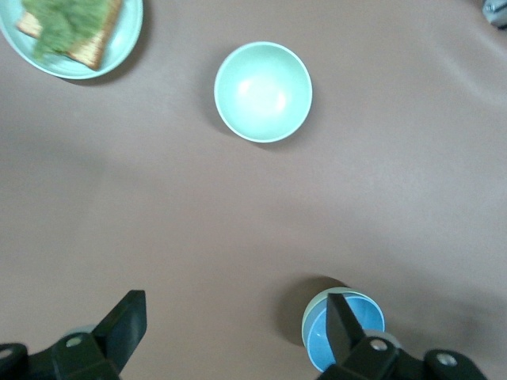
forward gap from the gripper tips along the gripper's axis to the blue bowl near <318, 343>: 32.6cm
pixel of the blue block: no blue block in view
